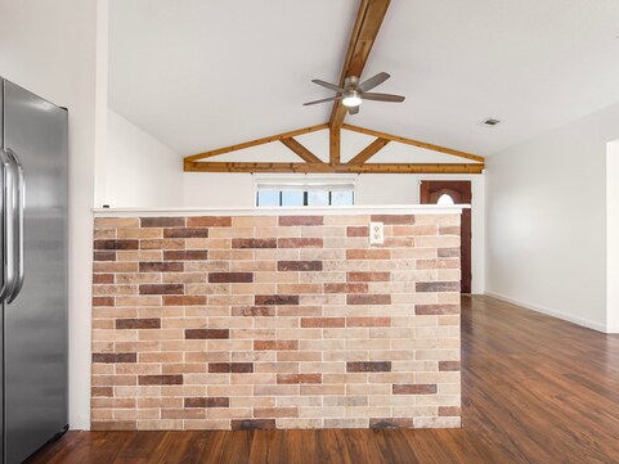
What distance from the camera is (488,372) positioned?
2851mm

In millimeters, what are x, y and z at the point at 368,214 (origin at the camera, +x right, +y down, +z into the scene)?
(299, -93, 1961)

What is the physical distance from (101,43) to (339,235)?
1.58m

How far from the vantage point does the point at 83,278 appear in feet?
6.29

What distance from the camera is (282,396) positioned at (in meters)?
1.94

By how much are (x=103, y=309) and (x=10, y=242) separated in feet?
1.87

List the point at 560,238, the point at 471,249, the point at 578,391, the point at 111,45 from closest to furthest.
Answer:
the point at 578,391 < the point at 111,45 < the point at 560,238 < the point at 471,249

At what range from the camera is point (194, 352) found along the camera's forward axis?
193cm

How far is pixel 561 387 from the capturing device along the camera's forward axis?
102 inches

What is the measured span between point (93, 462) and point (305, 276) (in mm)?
1237

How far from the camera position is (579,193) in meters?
4.52

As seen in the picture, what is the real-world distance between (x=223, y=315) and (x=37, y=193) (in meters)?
1.01

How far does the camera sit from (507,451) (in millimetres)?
1792

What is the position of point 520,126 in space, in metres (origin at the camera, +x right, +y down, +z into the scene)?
(2.80, -1.41, 5.16)

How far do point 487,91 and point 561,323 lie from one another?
9.22ft

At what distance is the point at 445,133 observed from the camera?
6.08m

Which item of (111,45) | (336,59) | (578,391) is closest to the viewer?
(578,391)

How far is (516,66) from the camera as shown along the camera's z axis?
372 cm

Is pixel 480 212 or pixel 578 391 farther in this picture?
pixel 480 212

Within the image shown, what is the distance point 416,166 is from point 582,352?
4225mm

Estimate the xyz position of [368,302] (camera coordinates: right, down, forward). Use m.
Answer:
(0.30, 0.36, 1.96)

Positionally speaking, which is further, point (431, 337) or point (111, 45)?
point (111, 45)

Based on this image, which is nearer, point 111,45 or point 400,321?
point 400,321
